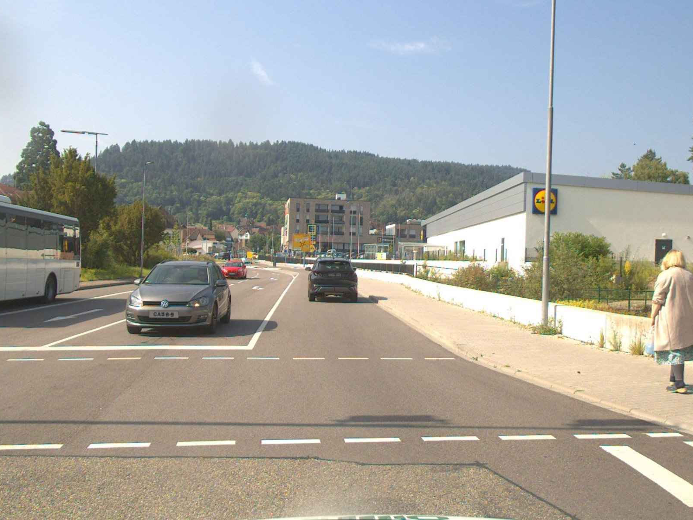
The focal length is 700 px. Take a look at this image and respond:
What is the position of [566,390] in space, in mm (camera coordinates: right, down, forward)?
(2633, 1489, 8339)

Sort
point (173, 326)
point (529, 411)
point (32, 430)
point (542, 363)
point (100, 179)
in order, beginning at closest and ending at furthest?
point (32, 430) < point (529, 411) < point (542, 363) < point (173, 326) < point (100, 179)

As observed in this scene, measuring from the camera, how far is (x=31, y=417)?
6806 millimetres

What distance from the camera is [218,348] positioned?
12.0 m

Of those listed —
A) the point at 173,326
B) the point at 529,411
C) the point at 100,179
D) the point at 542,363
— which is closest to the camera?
the point at 529,411

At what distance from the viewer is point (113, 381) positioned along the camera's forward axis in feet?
28.5

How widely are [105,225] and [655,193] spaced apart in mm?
42059

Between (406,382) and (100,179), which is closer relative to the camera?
(406,382)

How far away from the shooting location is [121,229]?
5858 centimetres

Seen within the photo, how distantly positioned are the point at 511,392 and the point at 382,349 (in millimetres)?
4082

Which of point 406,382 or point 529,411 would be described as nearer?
point 529,411

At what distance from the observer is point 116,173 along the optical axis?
1858 inches

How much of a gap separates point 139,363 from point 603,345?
25.5 ft

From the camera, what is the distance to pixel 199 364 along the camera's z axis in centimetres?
1024

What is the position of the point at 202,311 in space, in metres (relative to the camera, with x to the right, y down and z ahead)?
(-2.87, 0.99, 14.05)

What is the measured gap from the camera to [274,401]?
7519 millimetres

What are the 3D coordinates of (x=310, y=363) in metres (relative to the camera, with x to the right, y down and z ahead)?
(-0.54, 1.48, 10.55)

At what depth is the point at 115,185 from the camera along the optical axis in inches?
1796

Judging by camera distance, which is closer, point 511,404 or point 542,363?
point 511,404

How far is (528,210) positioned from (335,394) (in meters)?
50.1

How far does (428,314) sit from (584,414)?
11.8 meters

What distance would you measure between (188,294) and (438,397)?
7.53 metres

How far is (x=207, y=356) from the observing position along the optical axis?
1106 centimetres
